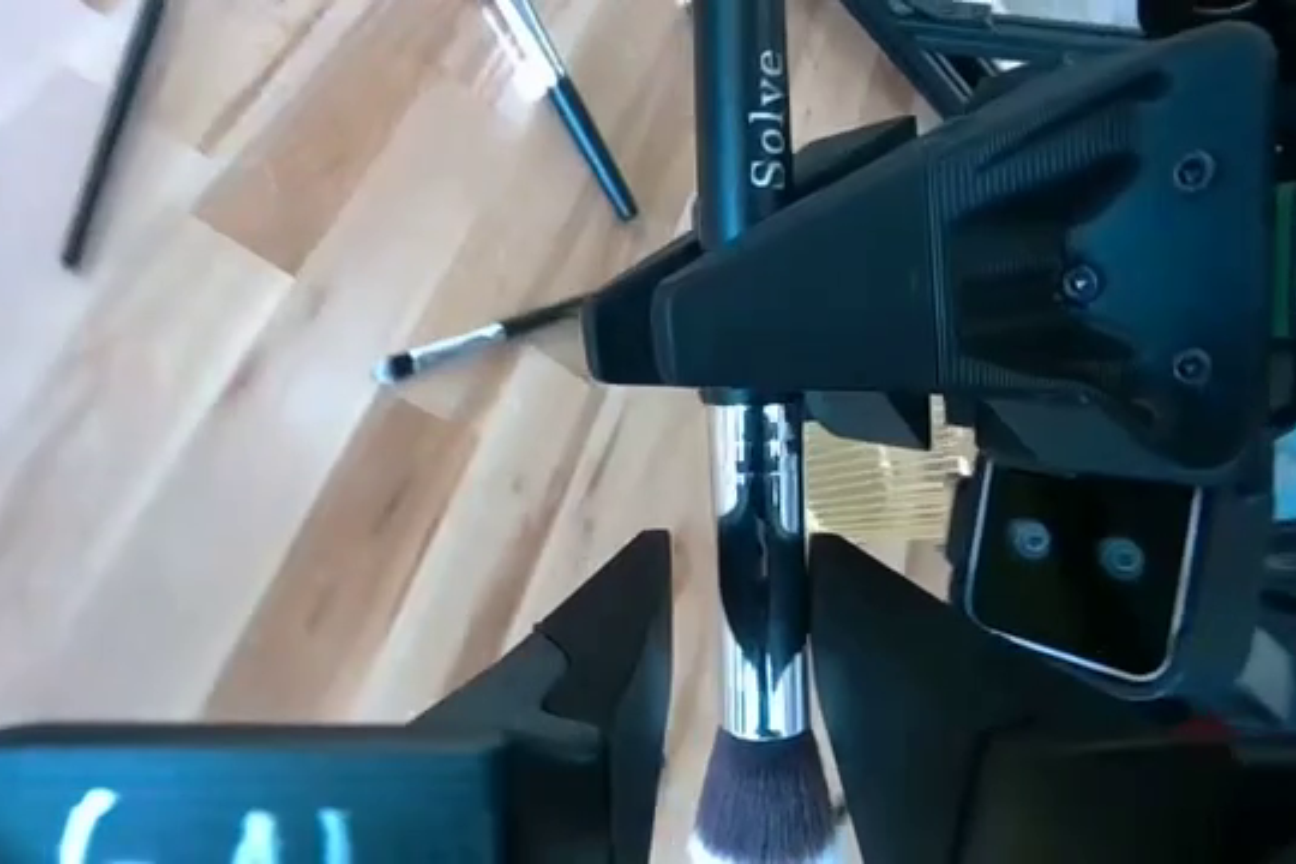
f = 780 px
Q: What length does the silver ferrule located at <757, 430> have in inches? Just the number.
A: 1.6
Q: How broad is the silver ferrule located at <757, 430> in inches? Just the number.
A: 0.4
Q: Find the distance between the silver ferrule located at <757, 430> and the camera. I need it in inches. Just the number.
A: 3.7
